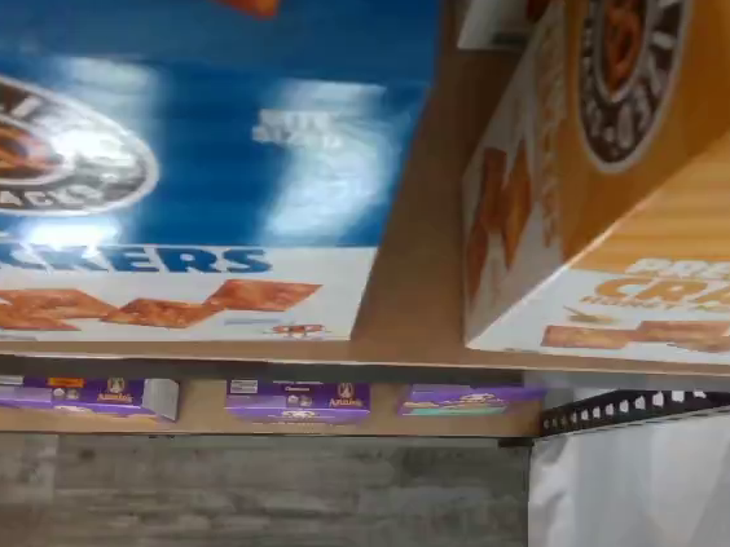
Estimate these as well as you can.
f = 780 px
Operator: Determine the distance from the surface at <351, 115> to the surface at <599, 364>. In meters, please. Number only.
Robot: 0.221
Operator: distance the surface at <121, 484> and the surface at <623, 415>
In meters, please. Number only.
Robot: 0.621
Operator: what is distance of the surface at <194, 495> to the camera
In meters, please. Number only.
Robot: 0.976
